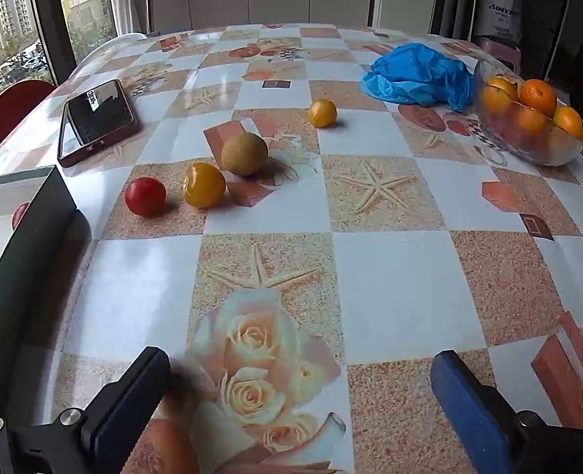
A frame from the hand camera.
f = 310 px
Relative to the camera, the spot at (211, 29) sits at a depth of 46.4 cm.
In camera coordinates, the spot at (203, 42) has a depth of 40.4 cm.
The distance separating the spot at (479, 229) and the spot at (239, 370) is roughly 14.3 cm.
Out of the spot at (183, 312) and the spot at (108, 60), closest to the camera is the spot at (183, 312).
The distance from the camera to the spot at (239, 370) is 10.7 cm.
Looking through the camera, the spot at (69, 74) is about 91.7 cm away.
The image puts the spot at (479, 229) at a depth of 15.2 cm.
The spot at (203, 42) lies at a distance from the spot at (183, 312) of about 44.6 cm.
